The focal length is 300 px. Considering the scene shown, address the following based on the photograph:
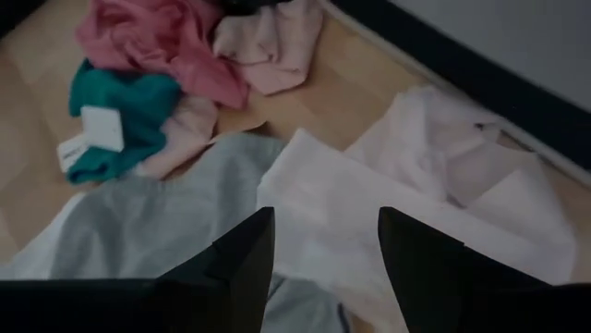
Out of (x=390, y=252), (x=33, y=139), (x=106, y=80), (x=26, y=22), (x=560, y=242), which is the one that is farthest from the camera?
(x=26, y=22)

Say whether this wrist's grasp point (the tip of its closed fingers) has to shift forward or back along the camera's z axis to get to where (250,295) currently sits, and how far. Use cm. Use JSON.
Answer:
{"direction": "back", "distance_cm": 3.7}

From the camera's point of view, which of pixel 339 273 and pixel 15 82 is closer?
pixel 339 273

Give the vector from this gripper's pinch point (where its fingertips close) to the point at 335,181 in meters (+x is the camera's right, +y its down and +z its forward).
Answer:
(0.019, -0.009, 0.126)

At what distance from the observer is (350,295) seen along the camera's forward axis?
0.218 m

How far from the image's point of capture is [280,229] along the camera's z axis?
0.234 meters

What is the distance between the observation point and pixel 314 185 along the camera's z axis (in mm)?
235

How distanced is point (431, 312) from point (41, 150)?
0.424m

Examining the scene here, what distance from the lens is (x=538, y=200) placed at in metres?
0.212

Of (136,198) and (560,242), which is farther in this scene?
(136,198)

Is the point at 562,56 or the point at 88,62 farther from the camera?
the point at 88,62

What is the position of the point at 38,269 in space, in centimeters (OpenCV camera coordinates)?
(-22.3, 8.6, 25.4)

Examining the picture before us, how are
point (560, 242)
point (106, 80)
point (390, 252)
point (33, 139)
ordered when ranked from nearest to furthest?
point (390, 252)
point (560, 242)
point (106, 80)
point (33, 139)

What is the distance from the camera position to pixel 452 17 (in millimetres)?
264

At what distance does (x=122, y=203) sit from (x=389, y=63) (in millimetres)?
274

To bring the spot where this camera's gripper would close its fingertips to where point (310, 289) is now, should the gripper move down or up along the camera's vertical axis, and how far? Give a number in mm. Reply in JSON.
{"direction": "down", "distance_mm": 72}

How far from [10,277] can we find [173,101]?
0.209 meters

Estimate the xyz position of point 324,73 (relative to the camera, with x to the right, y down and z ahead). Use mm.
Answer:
(25, -92, 288)

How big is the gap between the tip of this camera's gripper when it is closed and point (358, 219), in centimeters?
12.6

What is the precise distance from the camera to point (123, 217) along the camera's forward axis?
0.259 meters

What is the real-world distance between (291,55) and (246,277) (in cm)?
26.3

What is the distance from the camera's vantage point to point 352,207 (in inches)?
9.10

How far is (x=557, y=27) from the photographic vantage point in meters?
0.237

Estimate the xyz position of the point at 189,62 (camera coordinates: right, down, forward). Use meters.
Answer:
(-0.099, -0.097, 0.271)

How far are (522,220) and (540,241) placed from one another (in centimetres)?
1.7

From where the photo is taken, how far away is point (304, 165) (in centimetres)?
23.8

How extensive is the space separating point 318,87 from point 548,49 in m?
0.187
